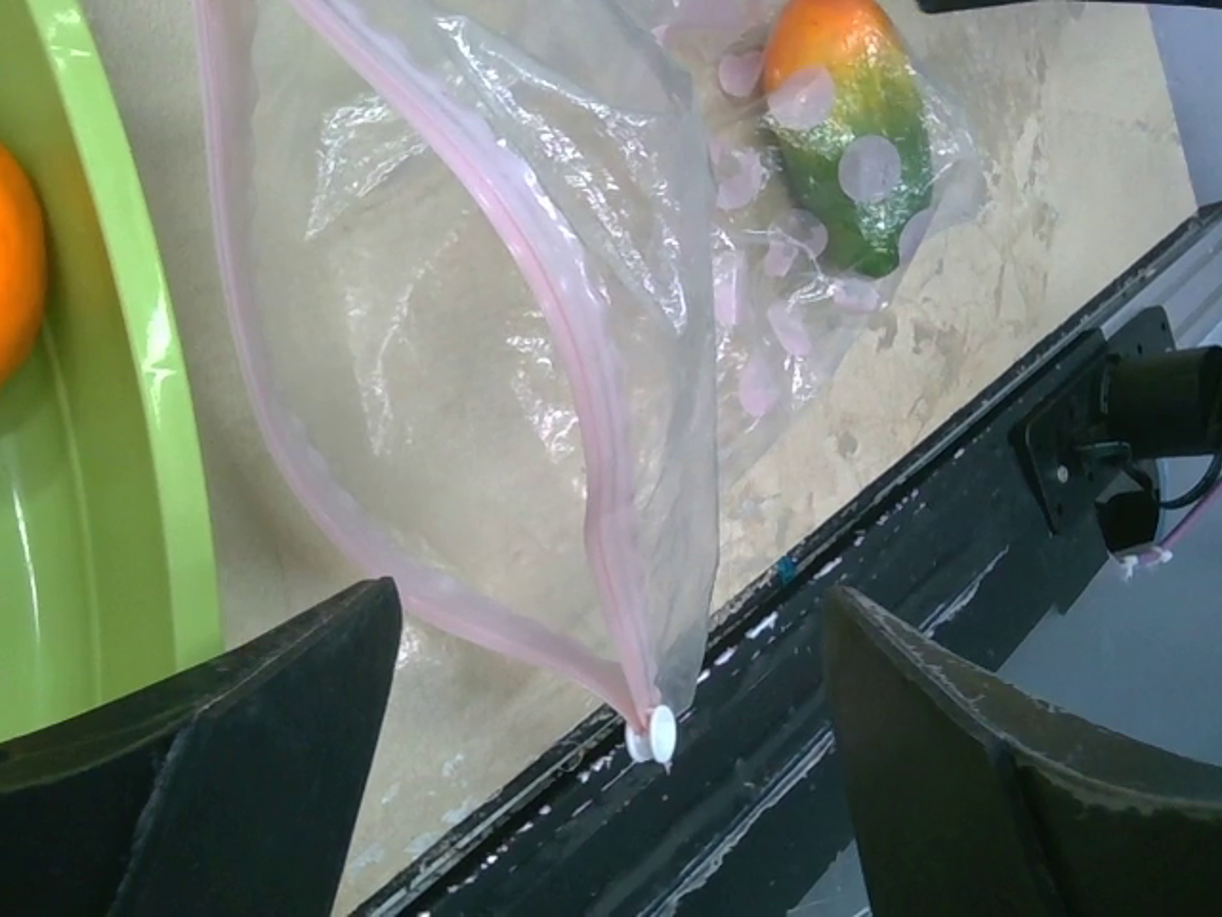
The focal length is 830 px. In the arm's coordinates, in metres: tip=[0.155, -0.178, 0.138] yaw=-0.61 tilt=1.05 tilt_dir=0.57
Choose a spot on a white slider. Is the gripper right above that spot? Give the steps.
White slider: at (652, 734)
Spot straight below the gripper: (385, 570)
Gap right in the image ≈ 0.056 m
Gap up in the image ≈ -0.044 m
Image right, in the arm's axes = (cos(yaw), sin(yaw)) = (cos(-0.61), sin(-0.61)) = (0.820, -0.573)
Image up, in the arm's axes = (-sin(yaw), cos(yaw)) = (0.573, 0.820)
Move = gap right × image right + gap up × image up = 0.056 × (0.820, -0.573) + (-0.044) × (0.573, 0.820) = (0.021, -0.068) m
Goal = tip + move = (0.155, -0.178) + (0.021, -0.068) = (0.176, -0.246) m
Distance to move = √(0.021² + (-0.068)²) = 0.071 m
Lined up (within 0.02 m)? 0.071 ≥ 0.02, so no
